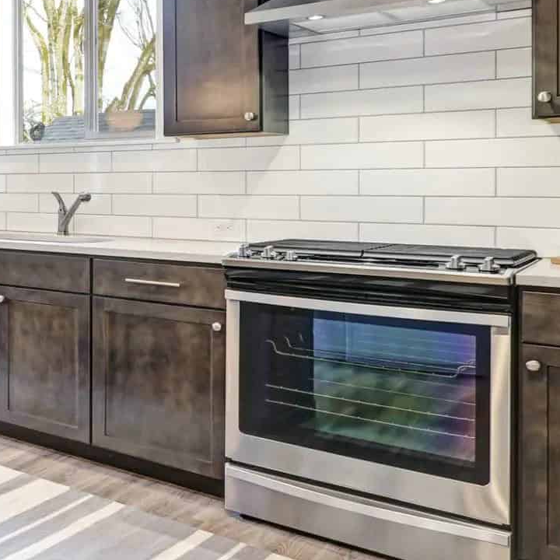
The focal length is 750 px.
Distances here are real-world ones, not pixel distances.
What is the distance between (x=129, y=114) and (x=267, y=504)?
7.01 feet

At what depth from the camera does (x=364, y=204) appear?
3.09m

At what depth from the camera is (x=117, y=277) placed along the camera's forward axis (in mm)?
3043

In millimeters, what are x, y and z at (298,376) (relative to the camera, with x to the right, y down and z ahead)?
(63, 331, 2578)

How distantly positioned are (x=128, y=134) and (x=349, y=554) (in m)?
2.36

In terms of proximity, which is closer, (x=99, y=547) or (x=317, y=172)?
(x=99, y=547)

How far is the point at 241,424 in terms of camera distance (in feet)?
8.87

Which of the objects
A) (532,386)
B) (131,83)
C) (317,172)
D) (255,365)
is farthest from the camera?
(131,83)

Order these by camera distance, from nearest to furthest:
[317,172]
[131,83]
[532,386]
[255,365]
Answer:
[532,386] < [255,365] < [317,172] < [131,83]

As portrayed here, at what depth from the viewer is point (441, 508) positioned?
2.30 m

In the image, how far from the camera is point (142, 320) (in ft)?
9.78

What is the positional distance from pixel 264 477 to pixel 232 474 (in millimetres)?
144

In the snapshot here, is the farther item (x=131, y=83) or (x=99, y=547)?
(x=131, y=83)

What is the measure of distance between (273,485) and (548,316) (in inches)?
44.1

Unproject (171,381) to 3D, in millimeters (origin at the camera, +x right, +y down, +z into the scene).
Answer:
(-421, 394, 2909)

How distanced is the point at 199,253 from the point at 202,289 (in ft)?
0.44

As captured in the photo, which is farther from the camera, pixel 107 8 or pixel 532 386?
pixel 107 8

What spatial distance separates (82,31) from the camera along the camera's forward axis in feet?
13.2

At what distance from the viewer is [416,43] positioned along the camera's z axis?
2.92 metres

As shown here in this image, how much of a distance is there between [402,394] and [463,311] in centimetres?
35

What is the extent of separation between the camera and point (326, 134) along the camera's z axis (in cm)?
316

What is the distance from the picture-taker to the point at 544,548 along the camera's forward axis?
7.14 ft

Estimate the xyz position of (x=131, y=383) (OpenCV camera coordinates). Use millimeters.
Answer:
(-597, 415, 3018)
